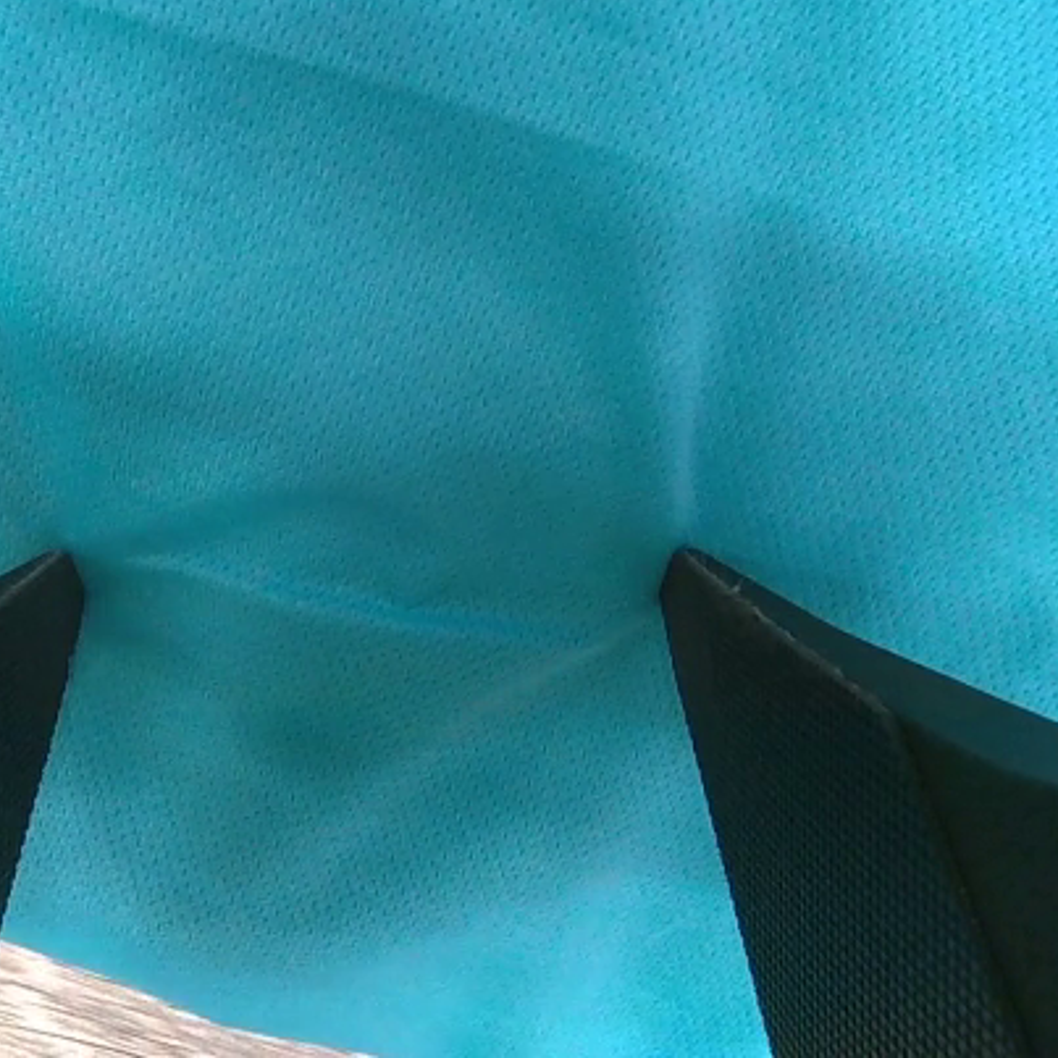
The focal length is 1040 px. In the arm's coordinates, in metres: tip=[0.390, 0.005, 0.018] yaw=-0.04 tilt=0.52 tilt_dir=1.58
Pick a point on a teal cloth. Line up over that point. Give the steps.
Teal cloth: pixel (363, 219)
Going straight down, the gripper lands at: (369, 572)
Error right in the image ≈ 0.000 m
Error up in the image ≈ 0.052 m
Image right, in the arm's axes = (cos(yaw), sin(yaw)) = (cos(-0.04), sin(-0.04)) = (0.999, -0.040)
Image up, in the arm's axes = (-sin(yaw), cos(yaw)) = (0.040, 0.999)
Move = error right · image right + error up · image up = 0.000 · (0.999, -0.040) + 0.052 · (0.040, 0.999) = (0.002, 0.052) m
Target = tip + move = (0.390, 0.005) + (0.002, 0.052) = (0.392, 0.057) m
Distance to move = √(0.002² + 0.052²) = 0.052 m
Already lined up (within 0.02 m)? 0.052 ≥ 0.02, so no
